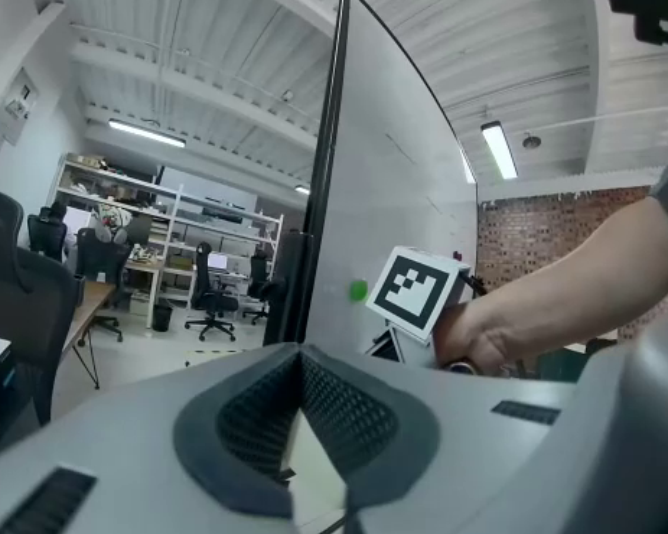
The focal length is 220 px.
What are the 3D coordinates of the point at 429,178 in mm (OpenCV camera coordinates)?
(247, -217, 511)

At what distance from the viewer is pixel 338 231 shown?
0.274 meters

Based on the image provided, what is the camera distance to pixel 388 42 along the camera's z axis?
1.217 feet

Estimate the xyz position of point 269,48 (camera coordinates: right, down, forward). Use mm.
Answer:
(-536, -2025, 1358)

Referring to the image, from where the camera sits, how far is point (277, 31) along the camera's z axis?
46.04 inches

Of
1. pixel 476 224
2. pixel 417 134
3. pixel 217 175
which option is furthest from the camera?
pixel 217 175

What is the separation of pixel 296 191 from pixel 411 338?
14.976 feet

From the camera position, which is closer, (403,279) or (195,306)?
(403,279)

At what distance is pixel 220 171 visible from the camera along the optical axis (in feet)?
11.413

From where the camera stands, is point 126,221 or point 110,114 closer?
point 126,221

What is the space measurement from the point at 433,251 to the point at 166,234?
11.942 ft

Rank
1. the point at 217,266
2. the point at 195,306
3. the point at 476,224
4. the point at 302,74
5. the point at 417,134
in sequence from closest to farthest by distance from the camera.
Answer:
the point at 417,134 → the point at 476,224 → the point at 302,74 → the point at 195,306 → the point at 217,266

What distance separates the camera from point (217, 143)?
10.332 feet

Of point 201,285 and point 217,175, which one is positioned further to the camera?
point 217,175

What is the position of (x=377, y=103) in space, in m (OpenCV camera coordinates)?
(0.088, -0.290, 0.327)

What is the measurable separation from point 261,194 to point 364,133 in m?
4.236

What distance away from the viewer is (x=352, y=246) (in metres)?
0.298

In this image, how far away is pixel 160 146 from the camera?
106.05 inches

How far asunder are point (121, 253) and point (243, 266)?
80.31 inches

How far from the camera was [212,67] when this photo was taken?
4.942 feet

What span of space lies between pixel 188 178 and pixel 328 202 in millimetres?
4443

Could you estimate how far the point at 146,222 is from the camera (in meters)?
2.455

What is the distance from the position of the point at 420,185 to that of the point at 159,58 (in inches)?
105.01
